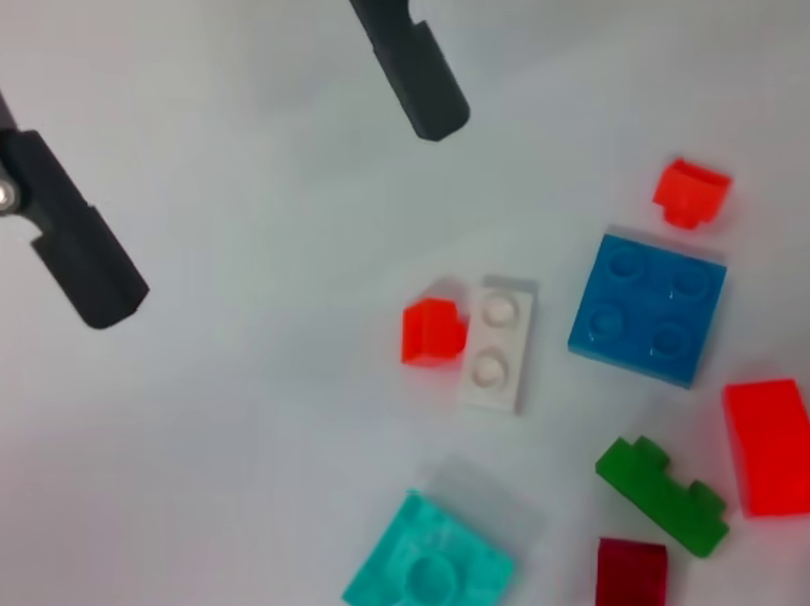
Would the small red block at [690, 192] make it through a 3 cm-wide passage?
Yep.

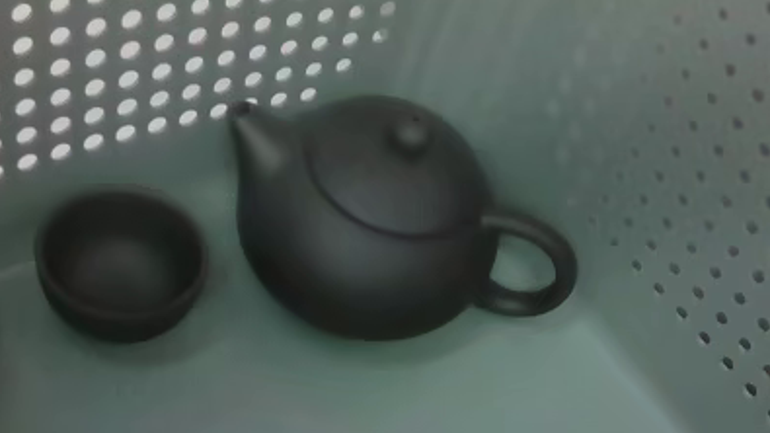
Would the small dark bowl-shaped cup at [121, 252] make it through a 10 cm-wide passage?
Yep.

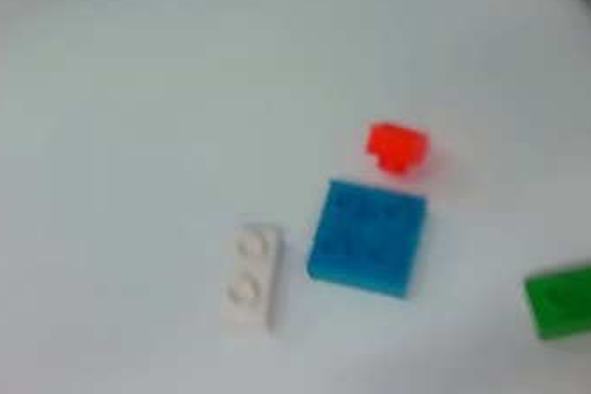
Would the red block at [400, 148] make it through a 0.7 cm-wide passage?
Nope.

